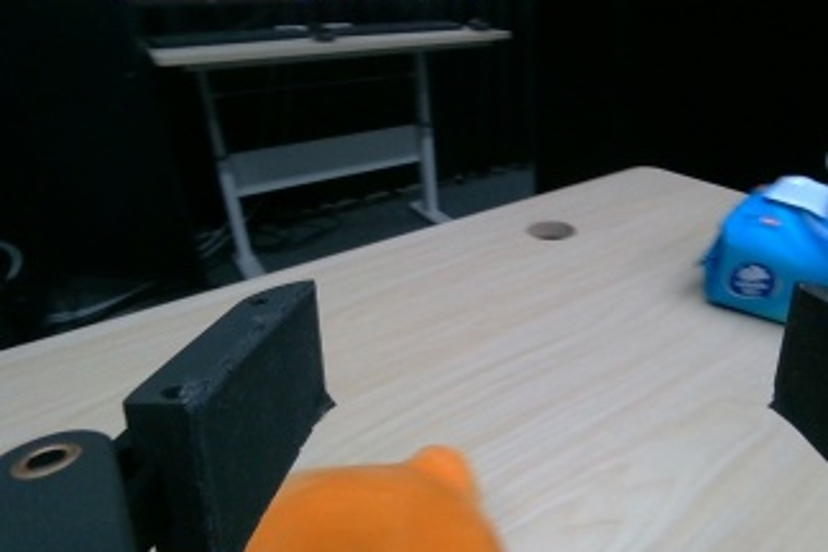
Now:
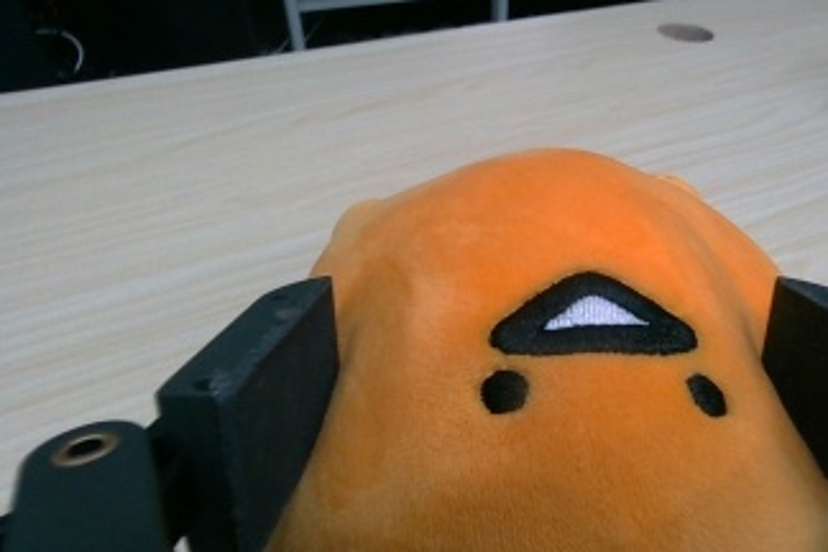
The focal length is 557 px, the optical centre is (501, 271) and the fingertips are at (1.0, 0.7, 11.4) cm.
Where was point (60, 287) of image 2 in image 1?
out of view
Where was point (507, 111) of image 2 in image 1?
[386, 335]
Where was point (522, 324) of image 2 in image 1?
out of view
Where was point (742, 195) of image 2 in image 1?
[578, 402]
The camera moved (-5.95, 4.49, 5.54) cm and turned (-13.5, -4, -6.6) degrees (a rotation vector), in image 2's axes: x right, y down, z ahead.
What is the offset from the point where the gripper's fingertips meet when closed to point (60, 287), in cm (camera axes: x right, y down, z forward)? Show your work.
Same point in image 1: out of view, so can't triangulate
Depth ≈ 22.2 cm
Right of the camera ≈ -17.8 cm
Down from the camera ≈ 0.6 cm
From the fingertips = (right, down, depth) − fingertips = (-17.8, 0.6, 22.2) − (1.0, 0.7, 11.4) = (-18.8, -0.1, 10.8) cm
Between the fingers? no
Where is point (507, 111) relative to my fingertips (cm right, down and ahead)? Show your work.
Same point in image 1: (386, 335)
Lens distortion: small
Corrected for the turn = (386, 335) rotated by (13.5, 4, 6.6) degrees = (427, 192)
Shift in y = 192 − 111 = 81 px
Pixels from centre = 192 − 271 = -79 px
Depth = (focal length × move down − pixels from centre × move ahead) / shift = (557 × 4.49 − (-79) × 5.54) / 81 = (2500.93 − (-437.66)) / 81 = 2938.59 / 81 = 36.3 cm
Right of the camera = (x − centre x) × depth / focal length = (507 − 501) × 36.3 / 557 = 0.4 cm
Down from the camera = (y − centre y) × depth / focal length = (111 − 271) × 36.3 / 557 = -10.4 cm
From the fingertips = (right, down, depth) − fingertips = (0.4, -10.4, 36.3) − (1.0, 0.7, 11.4) = (-0.6, -11.1, 24.9) cm
Between the fingers? no
